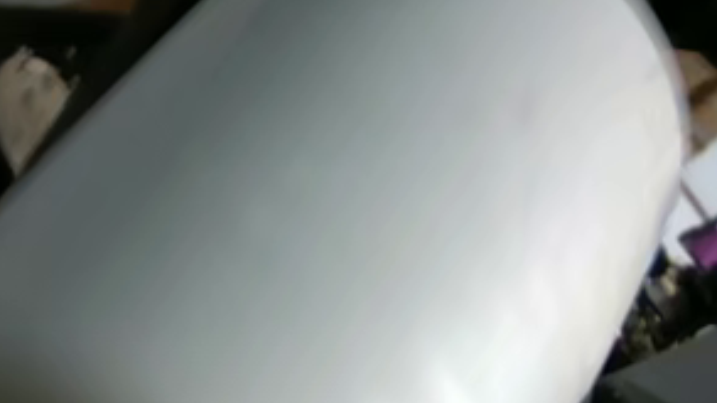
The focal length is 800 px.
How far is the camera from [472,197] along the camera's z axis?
0.260 feet

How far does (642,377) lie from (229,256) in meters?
0.426

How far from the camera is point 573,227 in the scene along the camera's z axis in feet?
0.283

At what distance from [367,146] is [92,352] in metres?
0.031

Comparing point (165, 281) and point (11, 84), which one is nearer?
point (165, 281)

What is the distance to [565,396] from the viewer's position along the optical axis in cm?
8.8

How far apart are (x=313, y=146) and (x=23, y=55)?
55.0 centimetres

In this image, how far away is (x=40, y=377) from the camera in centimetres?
6.2

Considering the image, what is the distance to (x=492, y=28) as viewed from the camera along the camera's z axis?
0.289 ft

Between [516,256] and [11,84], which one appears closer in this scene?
[516,256]

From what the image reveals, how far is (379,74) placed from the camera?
81 mm

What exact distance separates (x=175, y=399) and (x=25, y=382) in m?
0.013

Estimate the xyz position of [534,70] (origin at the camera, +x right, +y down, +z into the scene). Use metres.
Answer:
(0.018, -0.014, 0.088)

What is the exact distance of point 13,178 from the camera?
1.541ft

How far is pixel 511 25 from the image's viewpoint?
90 millimetres

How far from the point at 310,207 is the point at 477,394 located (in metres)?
0.023

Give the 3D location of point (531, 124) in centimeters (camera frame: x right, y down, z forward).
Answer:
(1.7, -0.8, 8.6)

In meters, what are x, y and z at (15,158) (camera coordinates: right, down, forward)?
(-0.228, -0.028, 0.503)

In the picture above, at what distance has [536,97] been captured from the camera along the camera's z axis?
0.087 meters
